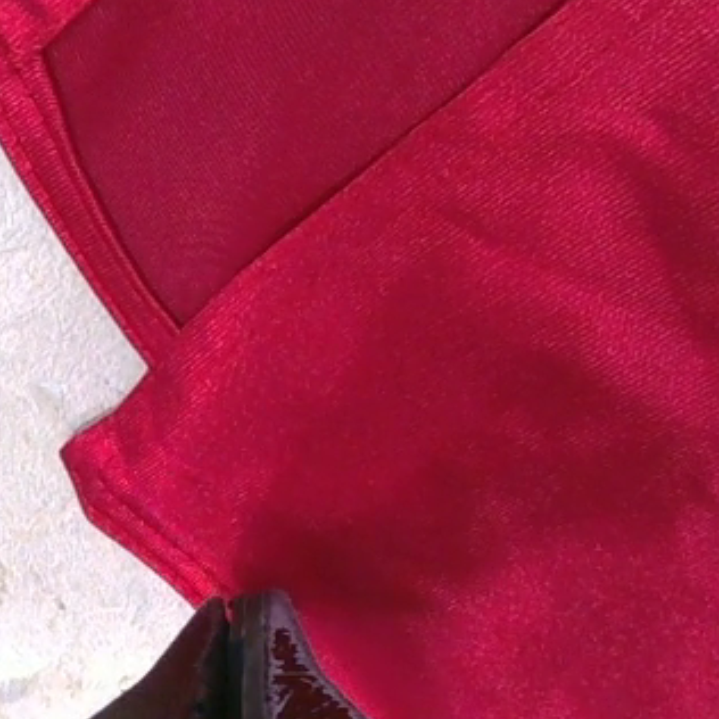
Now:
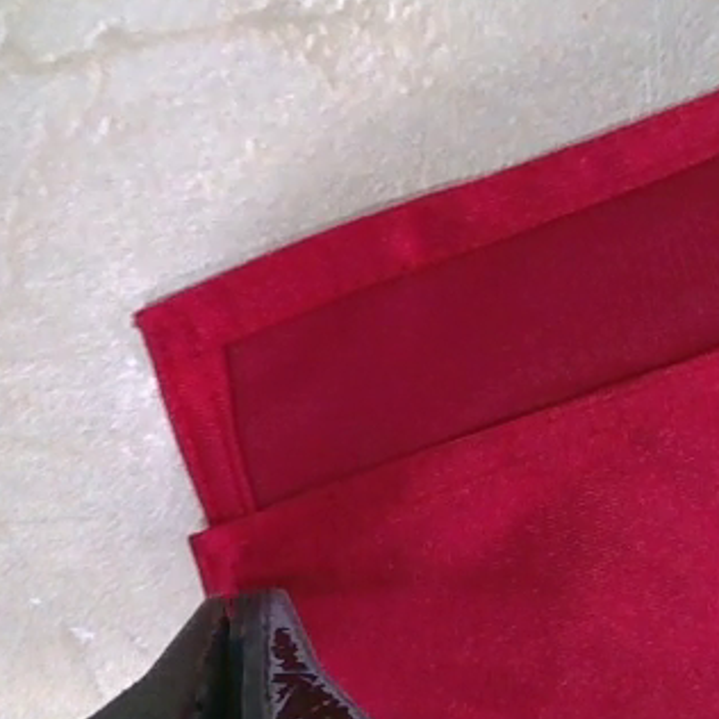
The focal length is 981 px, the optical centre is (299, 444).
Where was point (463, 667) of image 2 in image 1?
[487, 331]
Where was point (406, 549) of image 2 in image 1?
[381, 193]
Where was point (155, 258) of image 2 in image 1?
out of view
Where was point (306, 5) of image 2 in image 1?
out of view
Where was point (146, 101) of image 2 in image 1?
out of view
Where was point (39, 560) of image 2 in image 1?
out of view
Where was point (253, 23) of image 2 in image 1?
out of view
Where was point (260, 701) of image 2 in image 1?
on the gripper
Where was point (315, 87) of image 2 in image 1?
out of view
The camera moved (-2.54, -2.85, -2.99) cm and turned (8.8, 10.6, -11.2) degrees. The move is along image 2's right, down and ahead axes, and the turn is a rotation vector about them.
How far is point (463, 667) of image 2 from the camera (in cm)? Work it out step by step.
In image 1: (487, 331)
Lens distortion: small
Without the rotation = (487, 331) rotated by (-8.8, -10.6, 11.2) degrees = (307, 503)
Shift in y = 503 - 667 = -164 px
Pixels from centre = 503 - 444 = 59 px
Depth = (focal length × move down - pixels from centre × move ahead) / shift = (981 × (-2.85) - 59 × (-2.99)) / (-164) = (-2795.85 - (-176.41)) / (-164) = -2619.44 / (-164) = 16.0 cm
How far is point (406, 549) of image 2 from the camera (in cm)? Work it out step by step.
In image 1: (381, 193)
Lens distortion: small
Without the rotation = (381, 193) rotated by (-8.8, -10.6, 11.2) degrees = (232, 351)
Shift in y = 351 - 549 = -198 px
Pixels from centre = 351 - 444 = -93 px
Depth = (focal length × move down - pixels from centre × move ahead) / shift = (981 × (-2.85) - (-93) × (-2.99)) / (-198) = (-2795.85 - 278.07) / (-198) = -3073.92 / (-198) = 15.5 cm
